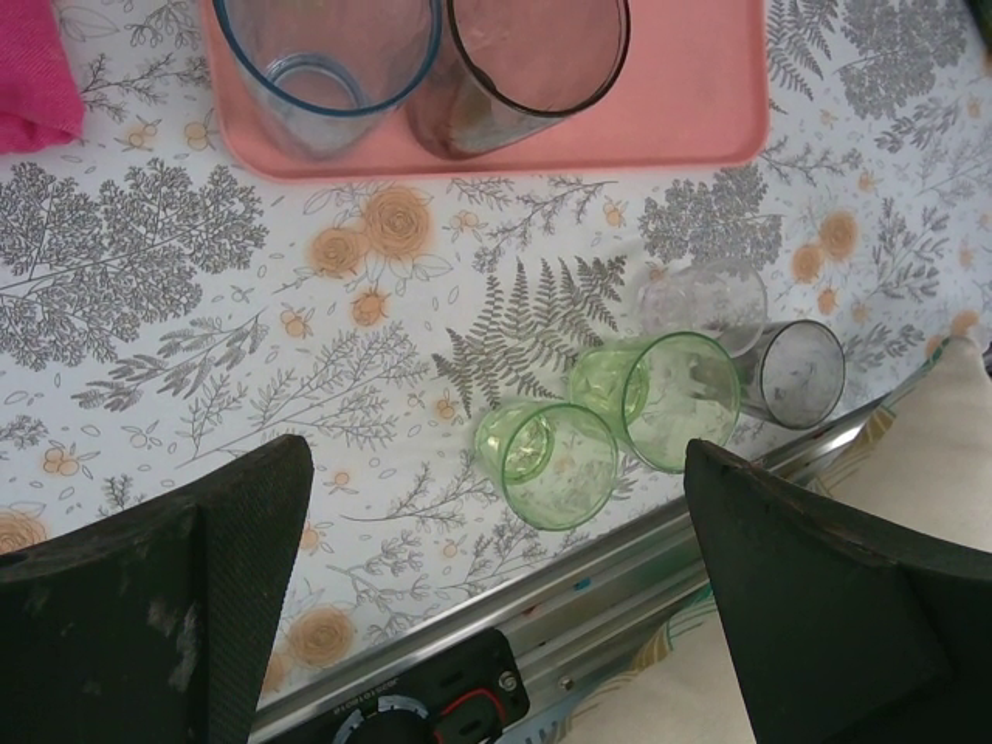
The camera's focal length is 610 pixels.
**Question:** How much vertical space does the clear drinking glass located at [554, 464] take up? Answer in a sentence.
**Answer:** Its top is 7.9 centimetres up.

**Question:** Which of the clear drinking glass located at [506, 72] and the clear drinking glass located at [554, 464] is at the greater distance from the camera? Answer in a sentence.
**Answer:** It's the clear drinking glass located at [554, 464].

